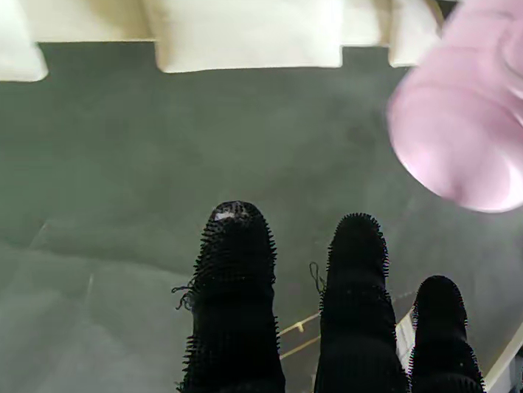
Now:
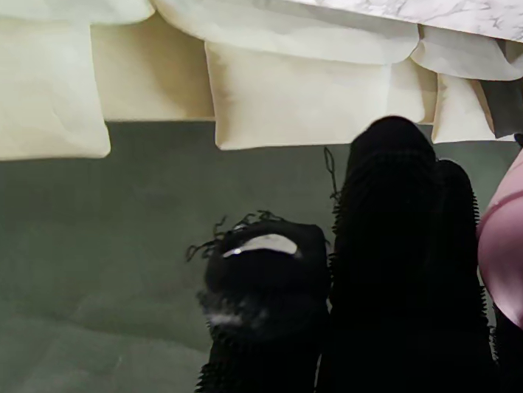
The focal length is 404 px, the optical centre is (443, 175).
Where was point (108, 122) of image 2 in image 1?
[40, 43]
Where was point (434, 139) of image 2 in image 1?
[393, 62]
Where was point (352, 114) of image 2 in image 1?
[304, 35]
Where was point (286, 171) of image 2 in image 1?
[239, 95]
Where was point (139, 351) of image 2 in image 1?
[109, 272]
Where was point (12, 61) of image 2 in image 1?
out of view
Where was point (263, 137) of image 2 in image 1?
[211, 60]
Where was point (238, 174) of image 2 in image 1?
[189, 99]
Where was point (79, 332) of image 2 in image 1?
[45, 256]
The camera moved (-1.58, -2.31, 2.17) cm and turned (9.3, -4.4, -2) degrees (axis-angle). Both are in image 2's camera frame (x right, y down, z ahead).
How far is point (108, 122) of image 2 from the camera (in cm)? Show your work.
Same point in image 1: (40, 43)
Lens distortion: too large to triangulate
Depth by eye ≈ 46.7 cm
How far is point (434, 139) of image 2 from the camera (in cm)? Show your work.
Same point in image 1: (393, 62)
Lens distortion: small
Corrected for the turn = (393, 62) rotated by (-9.3, 4.4, 2) degrees = (428, 130)
Shift in y = 130 - 139 = -9 px, too small to triangulate
Depth by eye ≈ 86.9 cm
